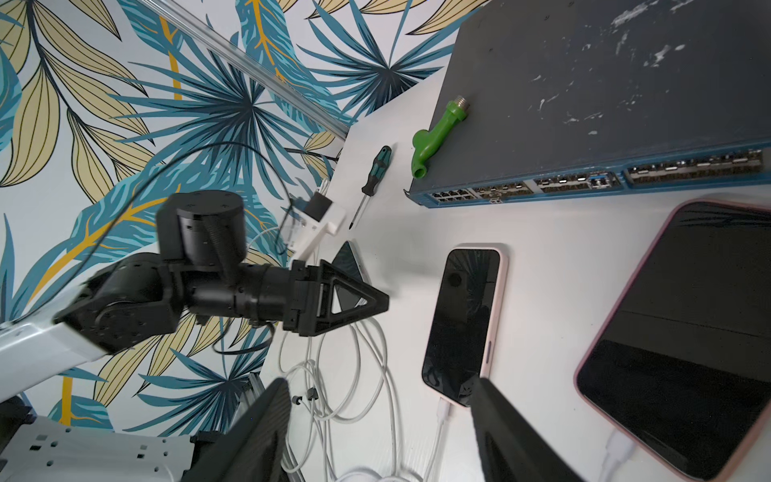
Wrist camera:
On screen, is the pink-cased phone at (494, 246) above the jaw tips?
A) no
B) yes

B

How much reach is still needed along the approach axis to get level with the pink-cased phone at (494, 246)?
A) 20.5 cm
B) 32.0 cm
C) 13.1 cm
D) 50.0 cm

A

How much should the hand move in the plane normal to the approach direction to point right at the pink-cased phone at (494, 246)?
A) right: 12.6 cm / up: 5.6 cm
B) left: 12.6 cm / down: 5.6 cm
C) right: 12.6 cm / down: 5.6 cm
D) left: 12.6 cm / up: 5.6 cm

C

